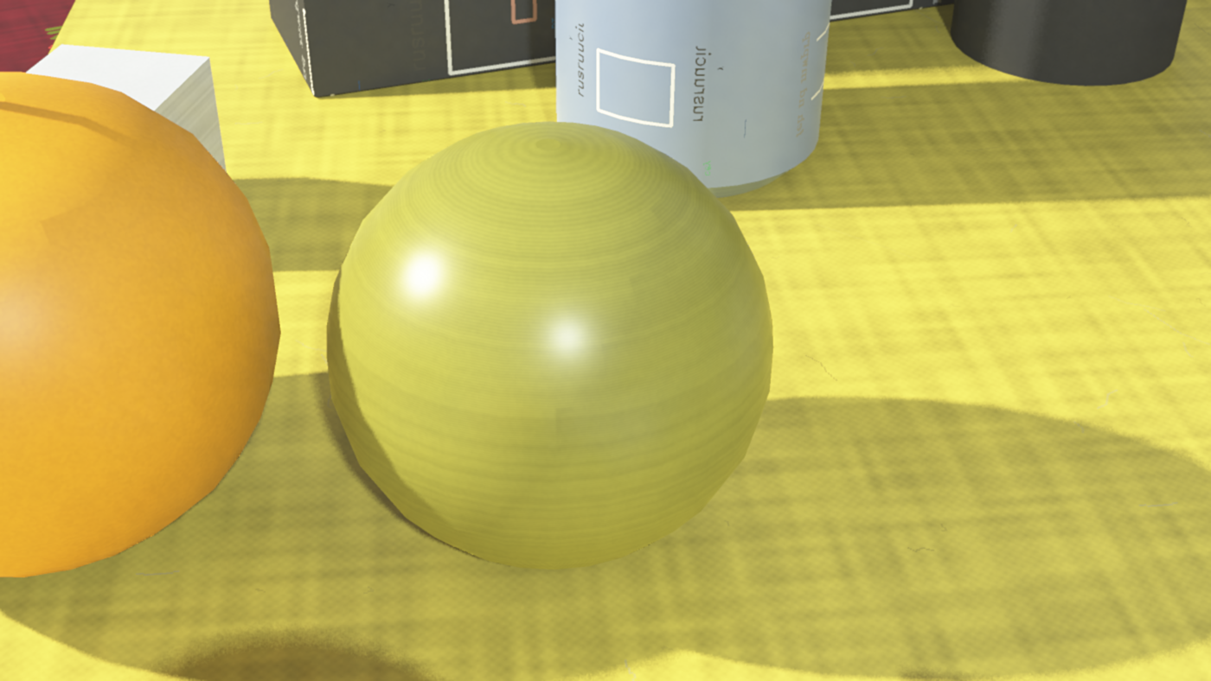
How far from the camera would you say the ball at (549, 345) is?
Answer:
19.1 centimetres
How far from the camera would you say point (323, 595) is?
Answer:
22.7 centimetres
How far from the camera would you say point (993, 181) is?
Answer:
34.2 centimetres
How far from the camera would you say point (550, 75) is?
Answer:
39.0 centimetres
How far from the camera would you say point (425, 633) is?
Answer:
22.1 centimetres
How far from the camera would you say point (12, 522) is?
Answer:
19.9 centimetres
